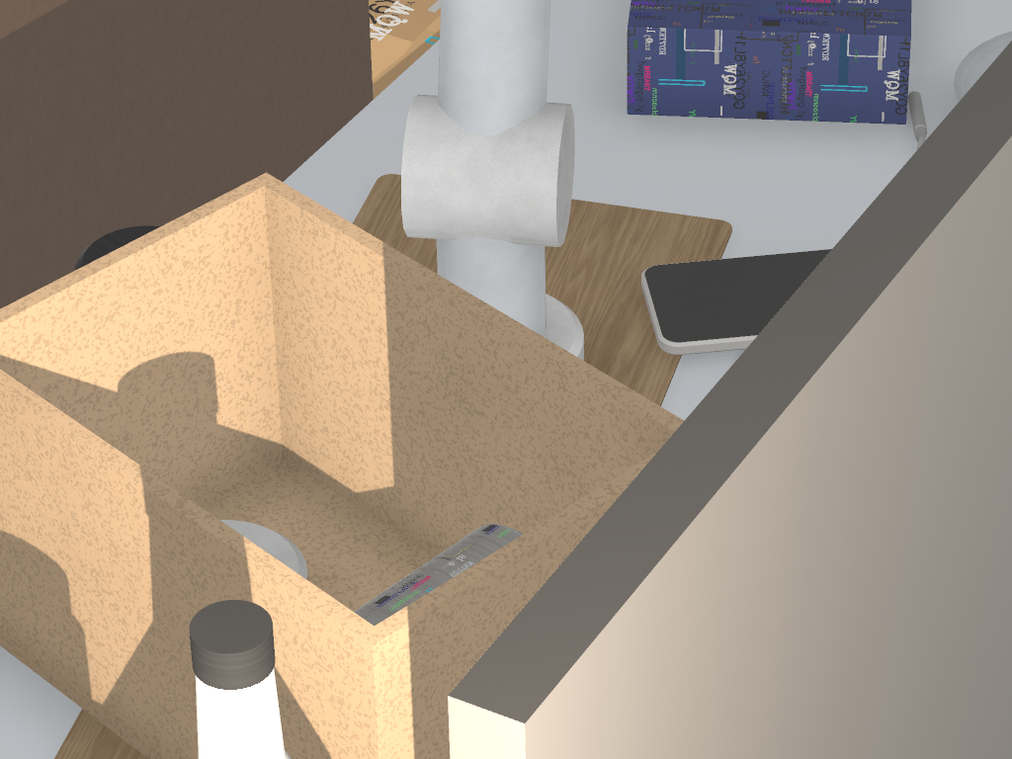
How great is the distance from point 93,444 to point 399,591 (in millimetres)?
150

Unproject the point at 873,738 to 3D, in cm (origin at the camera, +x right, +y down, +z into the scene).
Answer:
(10.6, 10.4, 105.6)

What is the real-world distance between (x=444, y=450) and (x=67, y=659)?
20.6cm

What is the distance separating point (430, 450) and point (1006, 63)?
2.493ft

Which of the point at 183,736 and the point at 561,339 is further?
the point at 561,339

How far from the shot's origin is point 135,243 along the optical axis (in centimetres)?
173.9

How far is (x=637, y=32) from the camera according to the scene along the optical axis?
6.918 feet

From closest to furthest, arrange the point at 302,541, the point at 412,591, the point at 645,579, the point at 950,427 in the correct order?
the point at 645,579, the point at 950,427, the point at 412,591, the point at 302,541

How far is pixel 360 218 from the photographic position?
2057mm

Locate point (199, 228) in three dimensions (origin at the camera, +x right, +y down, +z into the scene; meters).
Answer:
(-0.147, -0.072, 1.757)

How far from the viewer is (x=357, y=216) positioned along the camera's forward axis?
205.9 centimetres

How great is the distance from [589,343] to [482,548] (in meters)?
0.343

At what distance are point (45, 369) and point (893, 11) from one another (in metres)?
0.626

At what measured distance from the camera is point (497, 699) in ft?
2.709

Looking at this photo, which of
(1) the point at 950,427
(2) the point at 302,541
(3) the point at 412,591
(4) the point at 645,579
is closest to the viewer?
(4) the point at 645,579

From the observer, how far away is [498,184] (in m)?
1.813

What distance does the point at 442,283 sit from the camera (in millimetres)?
1708

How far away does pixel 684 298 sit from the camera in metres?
1.975

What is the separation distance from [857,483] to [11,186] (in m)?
1.596

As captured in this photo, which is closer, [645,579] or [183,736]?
[645,579]

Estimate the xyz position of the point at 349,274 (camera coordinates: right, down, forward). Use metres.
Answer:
(-0.075, -0.050, 1.755)

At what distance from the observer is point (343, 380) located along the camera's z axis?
1.800 metres

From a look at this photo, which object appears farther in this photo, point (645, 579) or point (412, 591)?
point (412, 591)
